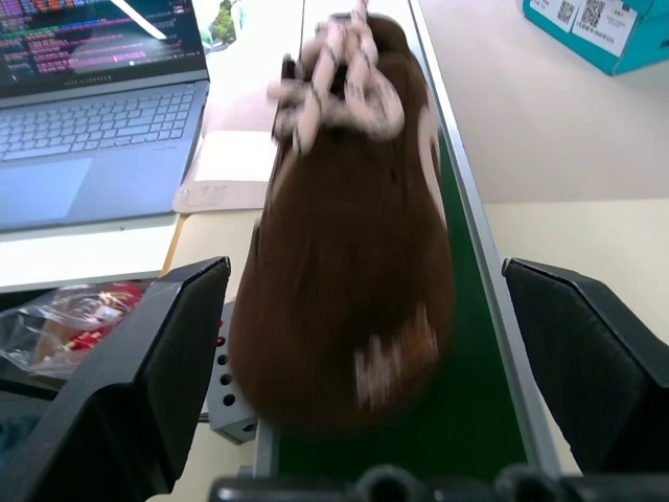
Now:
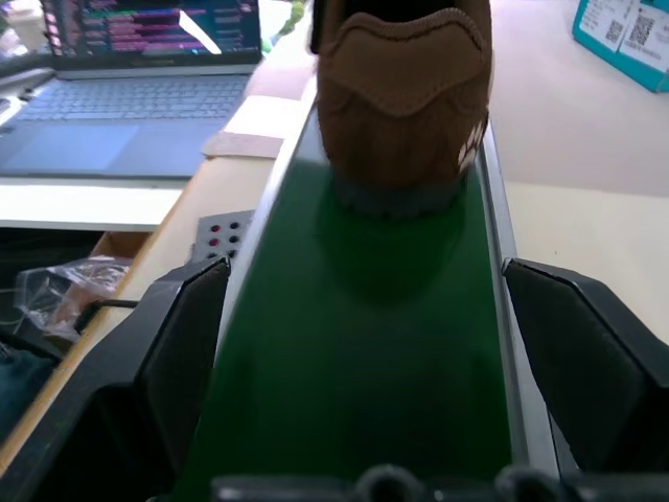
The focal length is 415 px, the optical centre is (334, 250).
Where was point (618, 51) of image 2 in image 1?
[571, 32]
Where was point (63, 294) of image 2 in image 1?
[40, 329]
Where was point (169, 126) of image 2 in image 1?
[124, 154]
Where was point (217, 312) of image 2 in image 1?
on the gripper
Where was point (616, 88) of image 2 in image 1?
[574, 75]
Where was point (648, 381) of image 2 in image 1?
on the gripper
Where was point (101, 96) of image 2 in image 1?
[39, 127]
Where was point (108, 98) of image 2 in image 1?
[47, 129]
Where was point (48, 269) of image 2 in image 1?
[20, 310]
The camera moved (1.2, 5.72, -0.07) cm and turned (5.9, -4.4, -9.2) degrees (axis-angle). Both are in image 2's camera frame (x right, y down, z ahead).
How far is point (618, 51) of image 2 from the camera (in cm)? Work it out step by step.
In image 1: (571, 32)
Lens distortion: small
Without the rotation = (571, 32) rotated by (-5.9, 4.4, 9.2) degrees = (633, 117)
Disparity in y = 117 - 51 = 66 px
Pixels from centre = 117 - 250 = -133 px
Depth = (focal length · move down - pixels from centre · move ahead) / disparity = (415 · 5.72 - (-133) · (-0.07)) / 66 = (2373.8 - 9.31) / 66 = 2364.49 / 66 = 35.8 cm
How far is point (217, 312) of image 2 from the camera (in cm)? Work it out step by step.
In image 1: it moves with the camera, so can't triangulate
Estimated depth ≈ 9.7 cm
